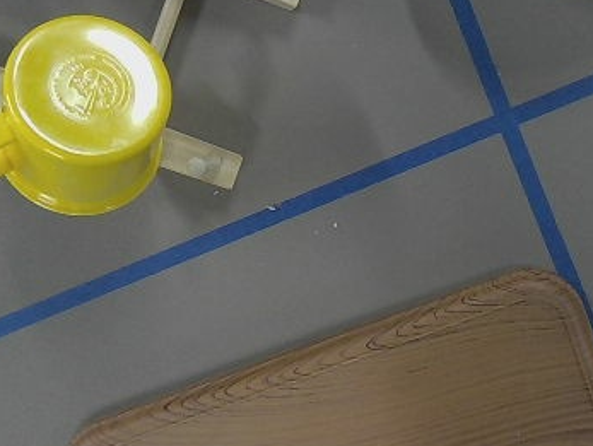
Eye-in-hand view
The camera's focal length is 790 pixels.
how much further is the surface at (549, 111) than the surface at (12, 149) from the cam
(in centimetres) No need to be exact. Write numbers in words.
Eight centimetres
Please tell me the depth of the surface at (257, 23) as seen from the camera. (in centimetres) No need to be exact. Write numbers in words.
Forty-three centimetres
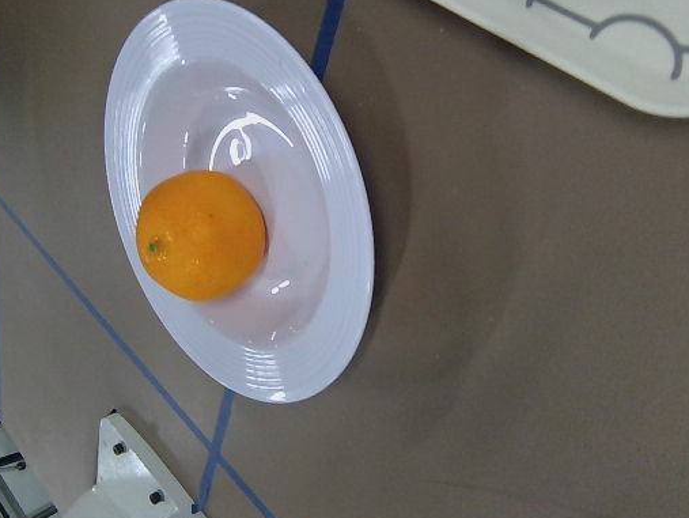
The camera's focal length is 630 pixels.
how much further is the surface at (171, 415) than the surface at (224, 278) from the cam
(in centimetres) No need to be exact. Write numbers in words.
Eighteen centimetres
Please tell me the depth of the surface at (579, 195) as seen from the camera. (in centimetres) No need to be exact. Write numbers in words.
Twenty-three centimetres
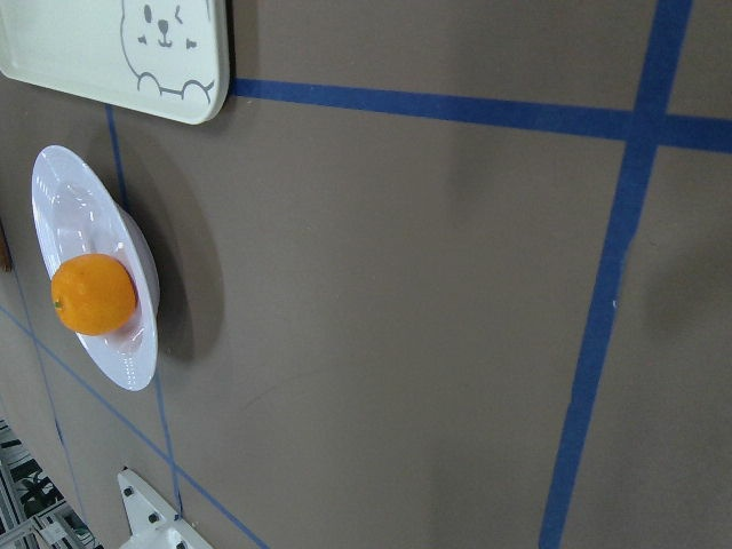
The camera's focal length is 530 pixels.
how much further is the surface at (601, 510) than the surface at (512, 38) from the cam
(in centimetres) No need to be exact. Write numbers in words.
Four centimetres
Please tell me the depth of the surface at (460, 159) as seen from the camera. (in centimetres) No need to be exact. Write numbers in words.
Twenty-two centimetres
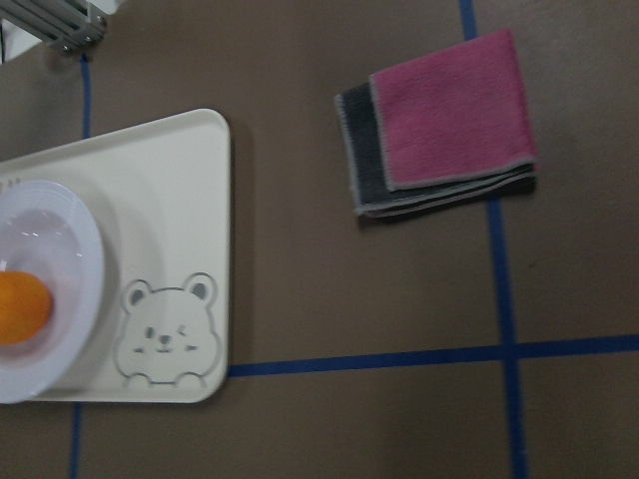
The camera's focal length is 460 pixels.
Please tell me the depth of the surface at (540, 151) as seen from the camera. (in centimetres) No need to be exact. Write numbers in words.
Thirty-three centimetres
